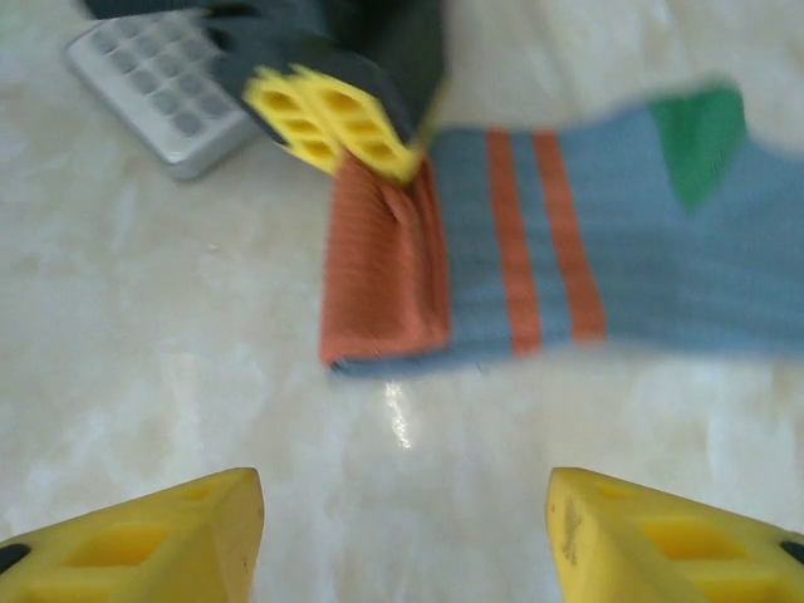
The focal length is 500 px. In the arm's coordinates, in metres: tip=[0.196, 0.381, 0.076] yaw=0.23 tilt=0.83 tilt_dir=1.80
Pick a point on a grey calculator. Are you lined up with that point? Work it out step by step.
Grey calculator: pixel (160, 86)
Going straight down, the gripper lands at: (403, 497)
Error right in the picture ≈ -0.094 m
Error up in the picture ≈ 0.148 m
Picture right, in the arm's axes = (cos(yaw), sin(yaw)) = (cos(0.23), sin(0.23)) = (0.974, 0.228)
Picture up, in the arm's axes = (-sin(yaw), cos(yaw)) = (-0.228, 0.974)
Move = error right * picture right + error up * picture up = -0.094 * (0.974, 0.228) + 0.148 * (-0.228, 0.974) = (-0.125, 0.123) m
New position = tip + move = (0.196, 0.381) + (-0.125, 0.123) = (0.071, 0.504) m
Length of the move = sqrt((-0.125)^2 + 0.123^2) = 0.175 m
Lined up (within 0.02 m)? 0.175 >= 0.02, so no
